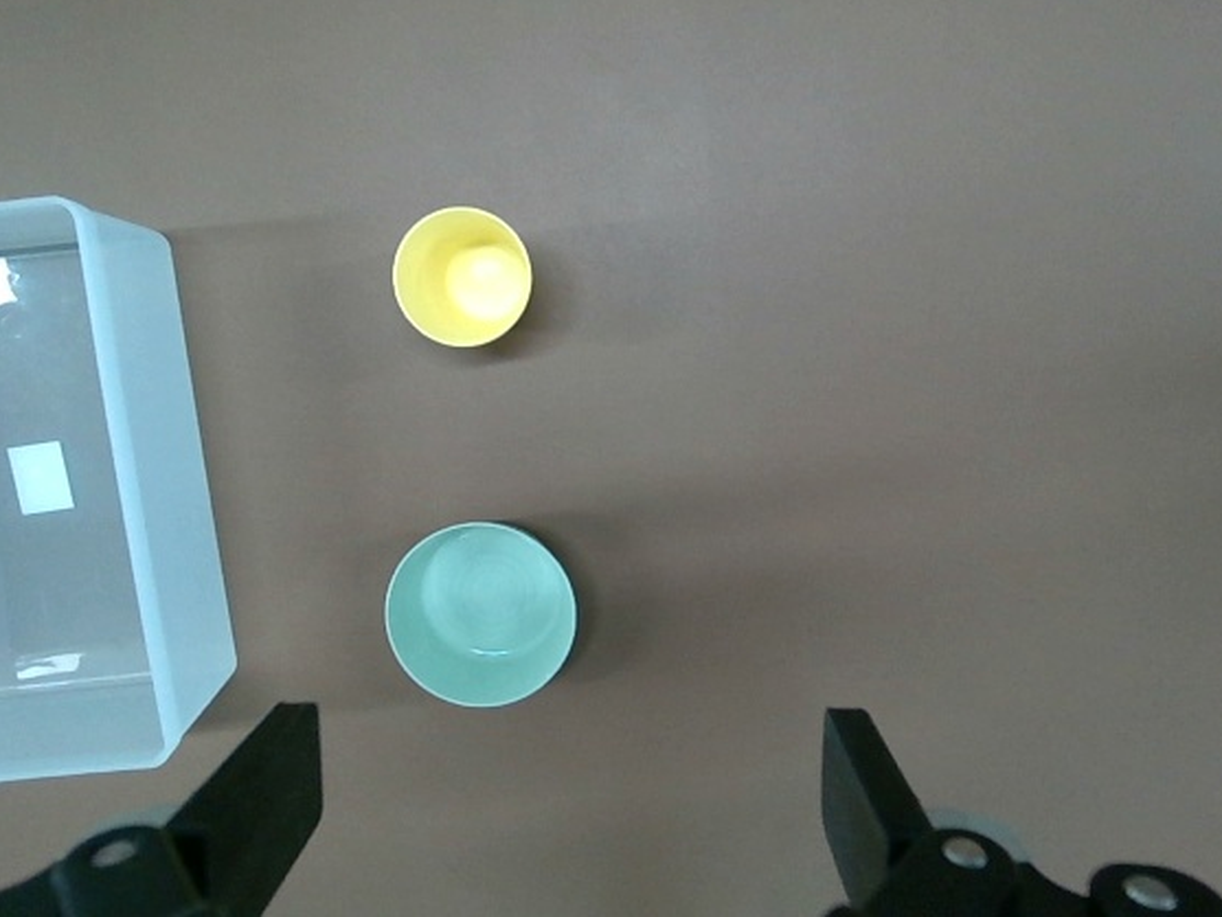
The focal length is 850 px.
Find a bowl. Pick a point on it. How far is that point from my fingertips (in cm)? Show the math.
Where the fingertips would meet: at (576, 721), depth ≈ 16.4 cm
Bowl: at (479, 604), depth ≈ 58.1 cm
Ahead = object depth - fingertip depth = 58.1 - 16.4 = 41.7 cm
Right of the fingertips ≈ -9.3 cm
Down from the fingertips ≈ 7.8 cm
Distance = √(ahead² + right² + down²) = √(41.7² + (-9.3)² + 7.8²) = 43.4 cm
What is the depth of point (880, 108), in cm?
53.6
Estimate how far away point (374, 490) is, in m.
0.571
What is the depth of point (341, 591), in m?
0.581
